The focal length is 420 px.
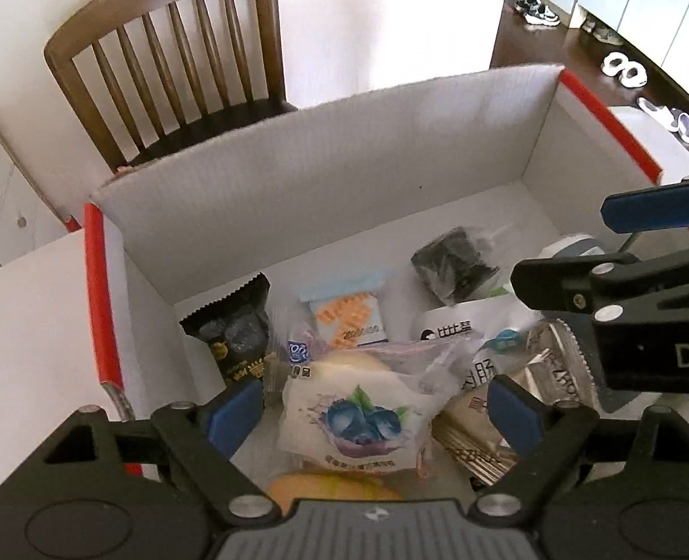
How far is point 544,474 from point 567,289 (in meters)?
0.068

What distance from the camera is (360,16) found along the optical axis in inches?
31.91

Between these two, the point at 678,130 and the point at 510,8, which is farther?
the point at 510,8

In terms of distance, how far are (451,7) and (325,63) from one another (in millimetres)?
346

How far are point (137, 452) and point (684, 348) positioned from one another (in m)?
0.121

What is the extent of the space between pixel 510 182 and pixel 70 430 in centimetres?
30.8

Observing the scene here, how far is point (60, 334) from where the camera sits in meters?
0.252

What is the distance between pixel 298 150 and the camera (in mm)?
199

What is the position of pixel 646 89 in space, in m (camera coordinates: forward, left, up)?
(1.469, -1.443, 0.926)

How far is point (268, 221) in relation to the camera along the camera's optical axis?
231 mm

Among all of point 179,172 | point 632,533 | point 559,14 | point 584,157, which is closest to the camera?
point 632,533

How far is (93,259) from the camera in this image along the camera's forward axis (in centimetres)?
15.2

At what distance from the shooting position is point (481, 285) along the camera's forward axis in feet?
0.770

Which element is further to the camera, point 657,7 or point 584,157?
point 657,7

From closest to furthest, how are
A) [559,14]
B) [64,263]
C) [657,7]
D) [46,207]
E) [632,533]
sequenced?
[632,533] → [64,263] → [46,207] → [657,7] → [559,14]

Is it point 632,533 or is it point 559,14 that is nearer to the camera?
point 632,533

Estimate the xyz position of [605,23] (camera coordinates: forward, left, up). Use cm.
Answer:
(157.1, -134.8, 136.3)

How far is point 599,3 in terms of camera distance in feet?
4.902

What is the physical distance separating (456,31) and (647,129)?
75.1cm

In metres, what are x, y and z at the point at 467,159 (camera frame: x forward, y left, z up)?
(0.254, -0.078, 0.078)

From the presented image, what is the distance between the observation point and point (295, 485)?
16.7 centimetres

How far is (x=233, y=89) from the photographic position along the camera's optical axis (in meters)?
0.817

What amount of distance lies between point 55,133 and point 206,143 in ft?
2.929
